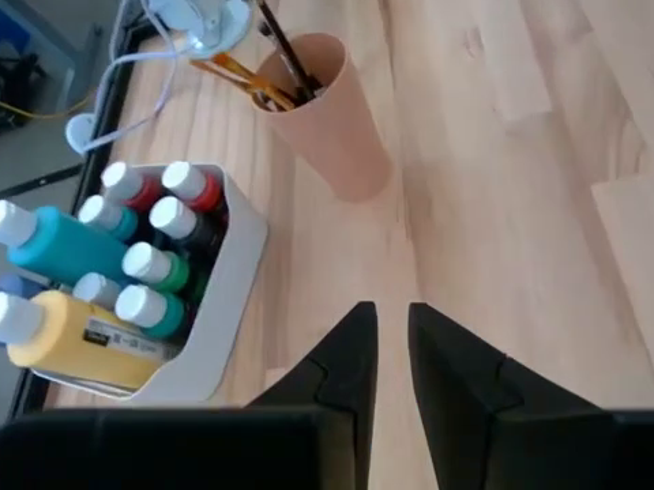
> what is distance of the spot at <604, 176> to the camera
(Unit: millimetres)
Somewhere near 318 millimeters.
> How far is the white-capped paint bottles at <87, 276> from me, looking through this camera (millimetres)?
Somewhere near 346 millimeters.
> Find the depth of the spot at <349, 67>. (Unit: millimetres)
Its depth is about 300 millimeters.
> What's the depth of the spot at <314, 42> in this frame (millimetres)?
Estimated at 323 millimeters.
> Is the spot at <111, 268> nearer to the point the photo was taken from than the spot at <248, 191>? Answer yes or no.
Yes
